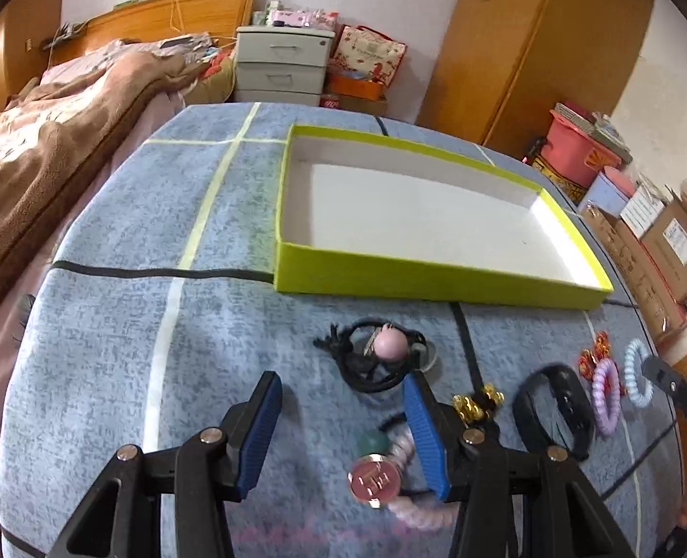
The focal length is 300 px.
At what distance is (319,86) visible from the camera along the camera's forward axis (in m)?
1.100

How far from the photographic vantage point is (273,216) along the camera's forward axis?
187mm

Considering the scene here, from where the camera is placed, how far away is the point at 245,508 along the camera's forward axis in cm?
8.2

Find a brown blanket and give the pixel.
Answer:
(55, 129)

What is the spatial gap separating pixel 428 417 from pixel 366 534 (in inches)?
2.29

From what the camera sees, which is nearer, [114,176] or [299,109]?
[114,176]

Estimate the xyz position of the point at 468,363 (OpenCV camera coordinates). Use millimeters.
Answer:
(68, 45, 146)

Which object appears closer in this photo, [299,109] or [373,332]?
[373,332]

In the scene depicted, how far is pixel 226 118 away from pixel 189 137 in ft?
0.205

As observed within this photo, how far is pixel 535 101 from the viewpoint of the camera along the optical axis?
2.571ft

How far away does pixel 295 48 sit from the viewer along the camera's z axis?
0.929m

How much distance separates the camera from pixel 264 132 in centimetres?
26.9

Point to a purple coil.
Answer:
(606, 402)

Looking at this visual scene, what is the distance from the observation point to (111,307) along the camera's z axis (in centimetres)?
11.7

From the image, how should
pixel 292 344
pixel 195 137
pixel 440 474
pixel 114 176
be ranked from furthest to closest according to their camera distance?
pixel 195 137
pixel 114 176
pixel 292 344
pixel 440 474

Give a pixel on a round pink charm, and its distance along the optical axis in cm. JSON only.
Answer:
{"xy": [376, 481], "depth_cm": 9.1}

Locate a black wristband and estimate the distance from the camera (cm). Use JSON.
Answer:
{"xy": [555, 412], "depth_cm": 13.4}

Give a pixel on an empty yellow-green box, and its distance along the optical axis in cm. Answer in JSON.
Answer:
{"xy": [422, 279], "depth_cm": 14.8}

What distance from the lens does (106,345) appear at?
104 millimetres

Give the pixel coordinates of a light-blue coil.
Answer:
[630,373]

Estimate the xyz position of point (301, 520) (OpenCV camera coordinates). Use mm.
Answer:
(-16, 90, 84)

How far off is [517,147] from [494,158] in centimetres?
82.0

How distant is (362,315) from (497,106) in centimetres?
111.2
